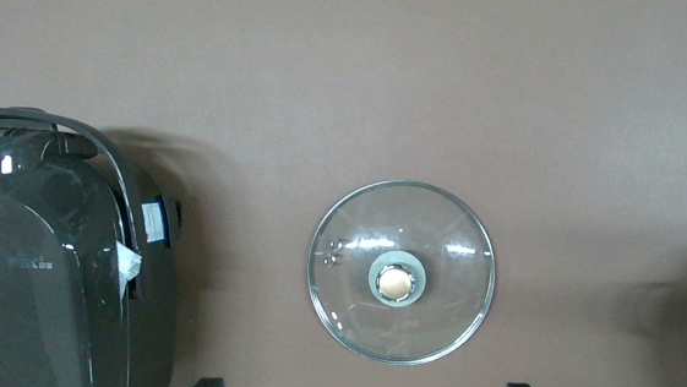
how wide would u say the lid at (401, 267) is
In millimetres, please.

My estimate is 239 millimetres.

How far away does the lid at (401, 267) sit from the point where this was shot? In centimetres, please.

It's 56.5 centimetres away.

